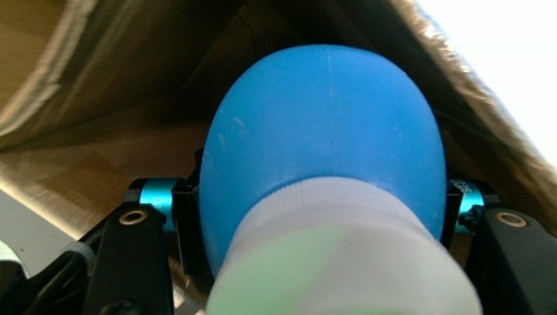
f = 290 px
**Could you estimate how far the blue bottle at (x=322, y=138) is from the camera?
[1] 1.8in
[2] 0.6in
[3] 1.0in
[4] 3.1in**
4

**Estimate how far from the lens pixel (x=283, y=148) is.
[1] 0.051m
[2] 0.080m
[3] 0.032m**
2

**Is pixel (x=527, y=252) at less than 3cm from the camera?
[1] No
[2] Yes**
1

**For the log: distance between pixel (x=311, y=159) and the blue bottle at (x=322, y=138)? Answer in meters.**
0.007m

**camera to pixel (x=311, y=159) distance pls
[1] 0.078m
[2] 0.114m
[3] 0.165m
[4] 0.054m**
1

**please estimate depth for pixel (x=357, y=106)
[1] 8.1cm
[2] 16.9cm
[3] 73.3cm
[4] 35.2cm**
1

